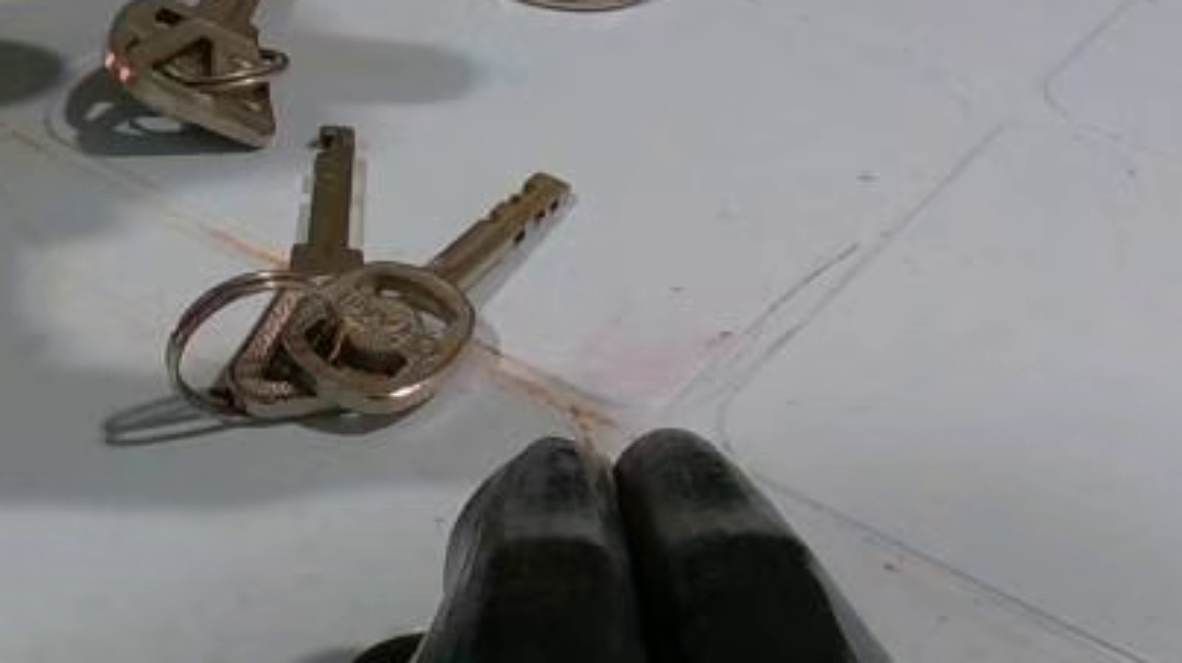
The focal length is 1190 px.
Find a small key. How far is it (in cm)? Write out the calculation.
Pixel: (197, 63)
Opposite edges: (107, 41), (259, 41)
Size in the image = 259 - 107 = 152 px
Actual size: about 2.3 cm
Depth = focal length * actual size / size in the image = 1190 * 2.3 / 152 = 18.0 cm
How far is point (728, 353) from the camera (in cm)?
16.1
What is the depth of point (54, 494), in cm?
13.6
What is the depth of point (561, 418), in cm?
15.1
